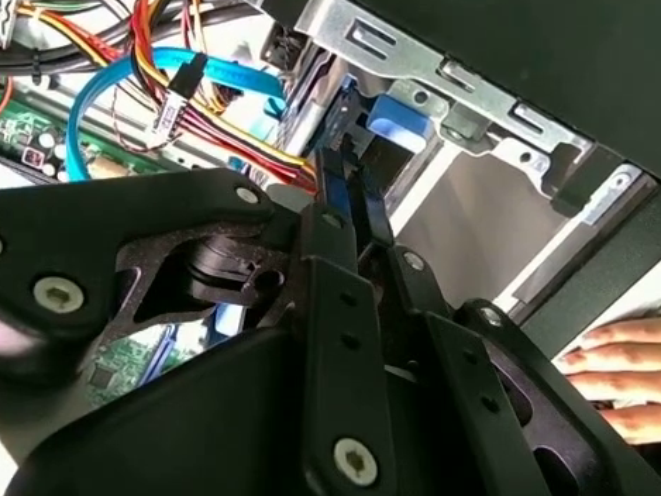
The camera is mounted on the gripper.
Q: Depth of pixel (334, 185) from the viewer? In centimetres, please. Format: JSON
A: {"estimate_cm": 14.0}
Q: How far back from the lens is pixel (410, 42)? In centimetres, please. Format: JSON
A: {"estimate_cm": 13.1}
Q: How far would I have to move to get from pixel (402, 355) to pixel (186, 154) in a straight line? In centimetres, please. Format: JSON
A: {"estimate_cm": 25.0}
